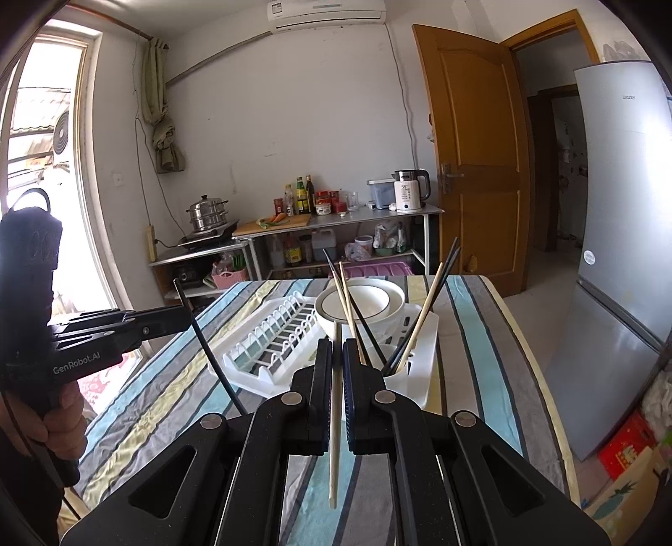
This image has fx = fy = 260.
Pixel (424, 469) and pixel (543, 183): which is further from the camera? Reply in plain English.

pixel (543, 183)

How far off is pixel (543, 183) from pixel (124, 316) in centimeters? No need to be exact. Reply in plain English.

Somewhere around 339 centimeters.

Now determine: pixel (453, 371) or pixel (303, 381), which is farther from the camera? Reply in plain English.

Looks like pixel (453, 371).

Compare the depth of pixel (270, 160) and pixel (124, 316); which is closer to the camera? Reply in plain English.

Closer: pixel (124, 316)

Depth to pixel (391, 109), please. In centimeters, please. No need to be exact. Reply in plain English.

That's 149 centimeters.

Can you measure pixel (424, 469) to pixel (391, 109) in centimeters? No need to be exact. Reply in plain English.

~194 centimeters

Between pixel (453, 371) and pixel (303, 381), what's the distance in centimeters? No need to be exact. Reply in plain English.

Approximately 34 centimeters.

